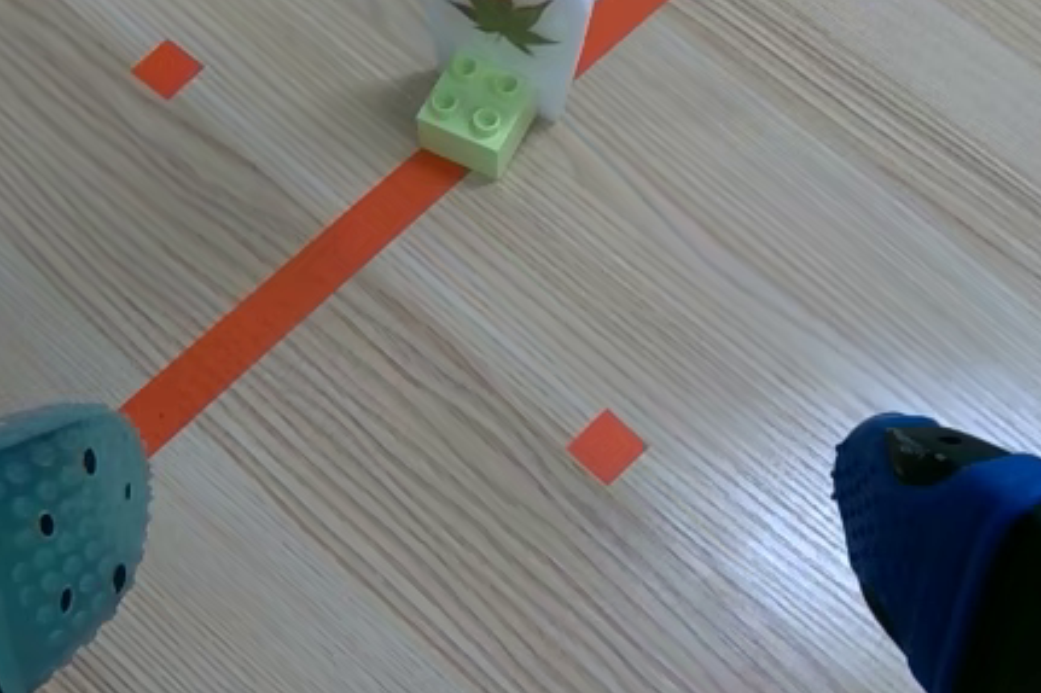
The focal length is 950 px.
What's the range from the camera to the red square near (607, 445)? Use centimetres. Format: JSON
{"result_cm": 31.6}
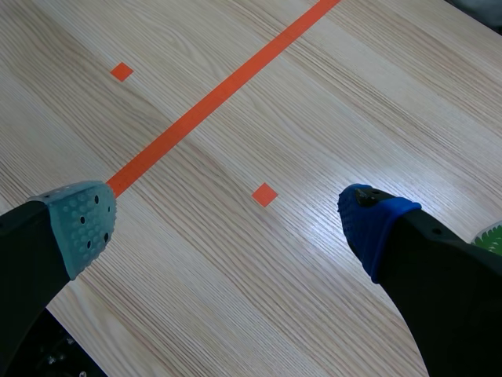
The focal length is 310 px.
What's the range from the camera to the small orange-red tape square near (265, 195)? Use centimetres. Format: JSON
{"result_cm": 31.5}
